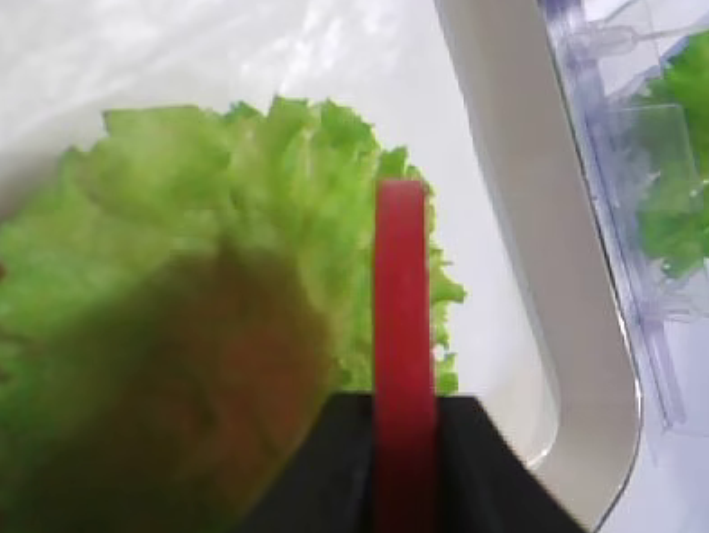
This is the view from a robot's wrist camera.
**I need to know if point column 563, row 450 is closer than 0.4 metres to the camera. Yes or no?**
Yes.

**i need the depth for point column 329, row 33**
0.211 metres.

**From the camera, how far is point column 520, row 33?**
0.241 metres.

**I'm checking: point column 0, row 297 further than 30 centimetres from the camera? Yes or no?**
No.

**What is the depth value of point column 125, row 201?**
0.150 metres.

